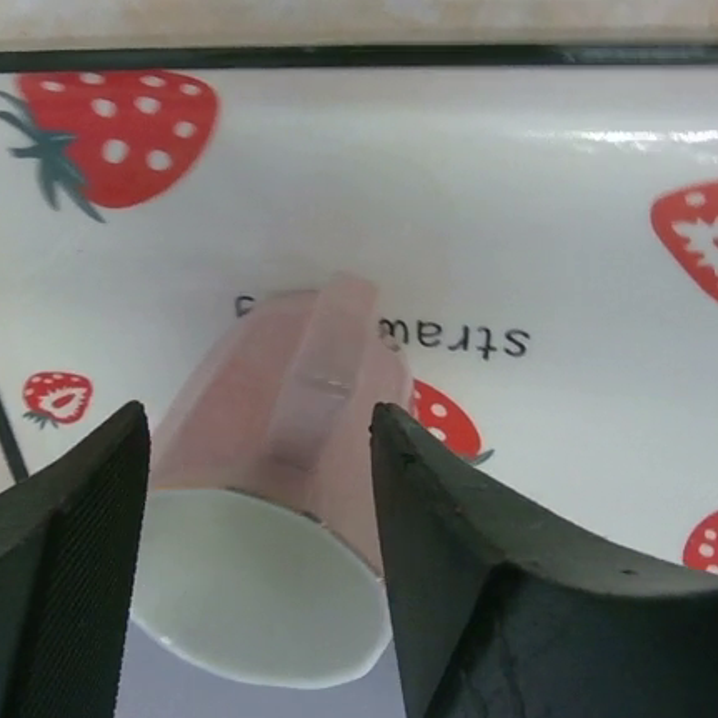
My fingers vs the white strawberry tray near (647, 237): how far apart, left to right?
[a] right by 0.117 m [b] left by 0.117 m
[a]
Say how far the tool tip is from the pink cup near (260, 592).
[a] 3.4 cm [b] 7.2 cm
[b]
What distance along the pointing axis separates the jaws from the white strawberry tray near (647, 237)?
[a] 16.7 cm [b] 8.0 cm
[b]
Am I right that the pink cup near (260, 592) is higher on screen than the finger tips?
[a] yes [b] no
[b]
